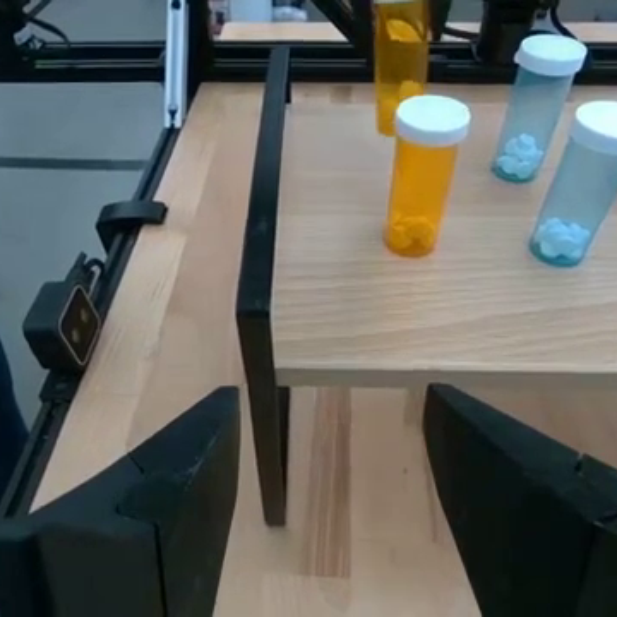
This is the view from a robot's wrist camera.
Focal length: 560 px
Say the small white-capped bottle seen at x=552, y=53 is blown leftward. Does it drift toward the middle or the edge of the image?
the middle
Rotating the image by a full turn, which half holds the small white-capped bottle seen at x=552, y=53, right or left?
right
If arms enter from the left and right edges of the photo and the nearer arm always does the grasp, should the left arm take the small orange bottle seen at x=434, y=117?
no
